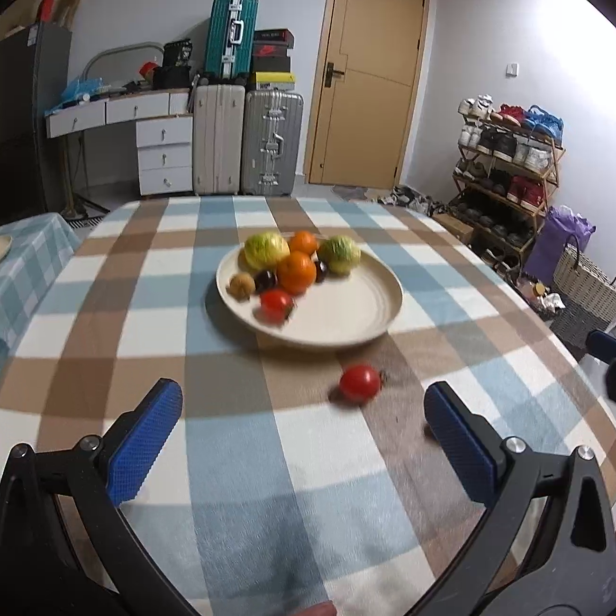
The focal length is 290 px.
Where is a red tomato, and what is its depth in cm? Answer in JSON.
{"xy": [361, 381], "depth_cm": 20.7}
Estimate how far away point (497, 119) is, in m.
1.129
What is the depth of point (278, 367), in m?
0.239
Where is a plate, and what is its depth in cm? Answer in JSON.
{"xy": [348, 311], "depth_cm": 30.6}
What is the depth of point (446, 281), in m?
0.389
